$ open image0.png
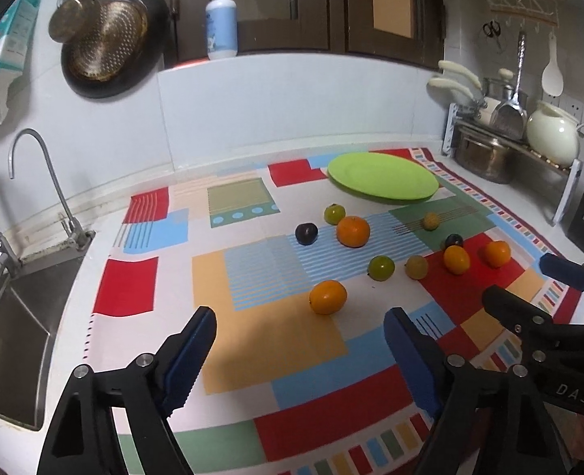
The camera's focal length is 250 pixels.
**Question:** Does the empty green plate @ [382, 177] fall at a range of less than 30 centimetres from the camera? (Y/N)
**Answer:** N

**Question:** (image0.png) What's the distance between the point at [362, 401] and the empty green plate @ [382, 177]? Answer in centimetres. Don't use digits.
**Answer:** forty-one centimetres

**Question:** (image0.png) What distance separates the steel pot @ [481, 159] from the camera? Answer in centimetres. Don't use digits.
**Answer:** forty-seven centimetres

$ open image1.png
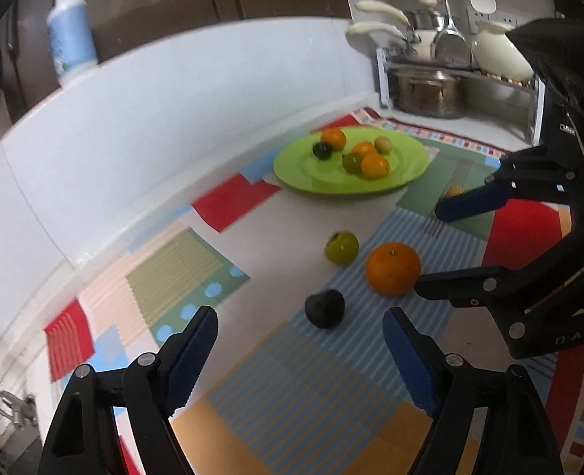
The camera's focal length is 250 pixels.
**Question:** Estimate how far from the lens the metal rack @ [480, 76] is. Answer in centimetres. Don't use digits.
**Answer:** thirty-two centimetres

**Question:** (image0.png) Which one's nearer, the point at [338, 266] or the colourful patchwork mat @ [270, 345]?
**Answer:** the colourful patchwork mat @ [270, 345]

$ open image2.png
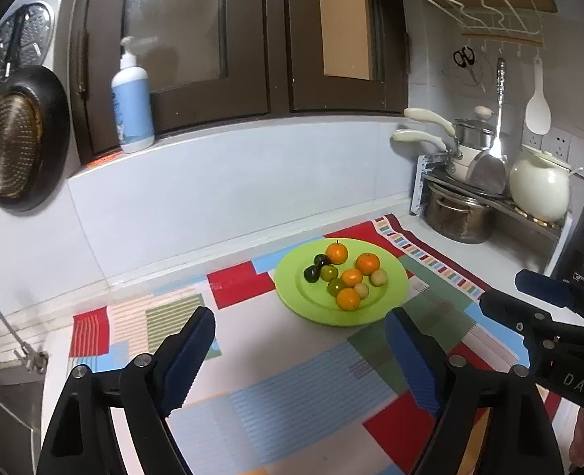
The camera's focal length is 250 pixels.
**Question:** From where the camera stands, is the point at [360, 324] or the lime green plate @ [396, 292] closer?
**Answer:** the point at [360, 324]

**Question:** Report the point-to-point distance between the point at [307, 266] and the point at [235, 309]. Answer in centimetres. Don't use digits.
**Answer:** fifteen centimetres

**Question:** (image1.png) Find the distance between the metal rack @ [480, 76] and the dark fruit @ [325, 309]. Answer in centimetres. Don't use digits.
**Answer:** fifty-five centimetres

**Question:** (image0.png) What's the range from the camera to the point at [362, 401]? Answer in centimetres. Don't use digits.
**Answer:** sixteen centimetres

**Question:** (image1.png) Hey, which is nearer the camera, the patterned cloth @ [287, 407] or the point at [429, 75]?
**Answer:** the patterned cloth @ [287, 407]

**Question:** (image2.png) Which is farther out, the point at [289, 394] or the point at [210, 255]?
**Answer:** the point at [210, 255]

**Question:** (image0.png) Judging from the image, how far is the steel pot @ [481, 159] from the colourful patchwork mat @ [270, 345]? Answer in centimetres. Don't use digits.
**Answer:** sixty-four centimetres

